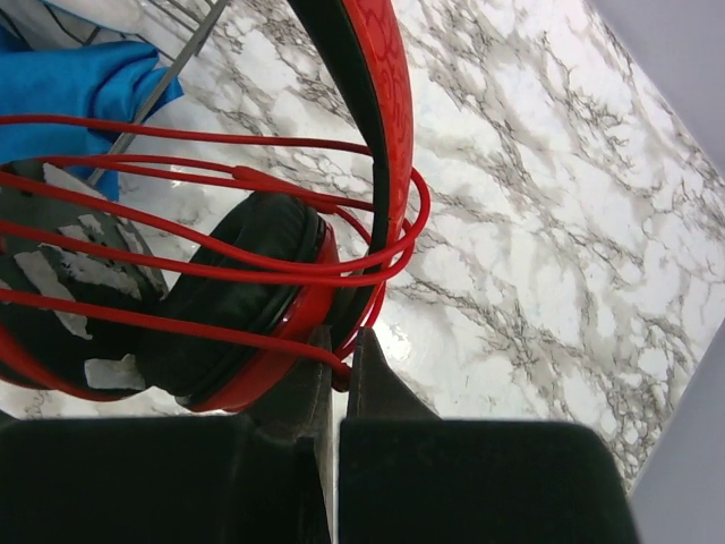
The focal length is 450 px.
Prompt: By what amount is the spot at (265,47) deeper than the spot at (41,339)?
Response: 27.6 cm

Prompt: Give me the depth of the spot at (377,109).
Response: 10.2 cm

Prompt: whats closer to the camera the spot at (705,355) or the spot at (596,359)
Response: the spot at (596,359)

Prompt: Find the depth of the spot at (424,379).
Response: 46.5 cm

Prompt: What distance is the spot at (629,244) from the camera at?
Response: 55.5 cm

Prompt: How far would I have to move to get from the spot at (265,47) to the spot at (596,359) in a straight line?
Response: 50.7 cm

